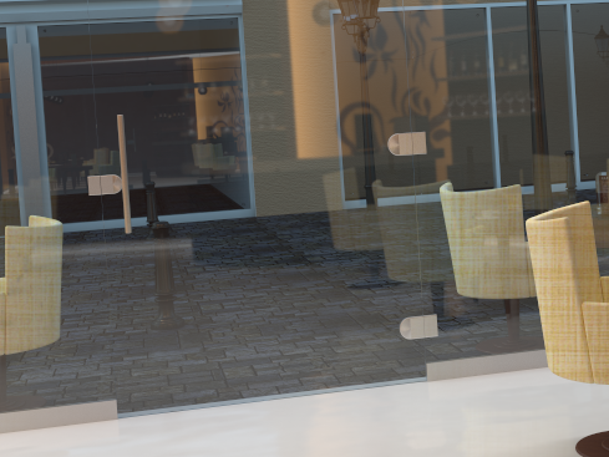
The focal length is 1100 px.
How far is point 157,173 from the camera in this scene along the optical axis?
575 centimetres

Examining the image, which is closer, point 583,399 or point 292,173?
point 583,399

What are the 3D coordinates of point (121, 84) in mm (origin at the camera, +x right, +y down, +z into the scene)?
(-928, -738, 5687)

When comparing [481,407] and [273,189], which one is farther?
[273,189]

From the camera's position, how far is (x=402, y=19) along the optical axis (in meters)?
5.87

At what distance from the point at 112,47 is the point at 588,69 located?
102 inches

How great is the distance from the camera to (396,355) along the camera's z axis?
602cm

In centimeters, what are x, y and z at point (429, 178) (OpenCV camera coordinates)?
(68, -27, 596)

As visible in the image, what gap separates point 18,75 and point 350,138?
1.72m

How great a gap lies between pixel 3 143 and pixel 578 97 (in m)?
3.07

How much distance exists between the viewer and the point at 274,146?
5826 millimetres

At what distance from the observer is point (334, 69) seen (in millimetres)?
5839

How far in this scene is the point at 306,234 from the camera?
5.89 m

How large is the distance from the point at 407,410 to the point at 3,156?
237 cm

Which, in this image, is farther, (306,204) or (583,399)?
(306,204)

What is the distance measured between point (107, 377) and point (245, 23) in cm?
195

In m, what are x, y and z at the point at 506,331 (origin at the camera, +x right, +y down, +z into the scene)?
(1.12, 0.57, 6.11)

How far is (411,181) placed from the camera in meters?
5.95

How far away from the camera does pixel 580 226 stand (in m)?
4.87

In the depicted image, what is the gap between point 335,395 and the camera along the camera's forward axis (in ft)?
19.5

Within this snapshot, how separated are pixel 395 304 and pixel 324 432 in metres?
1.00
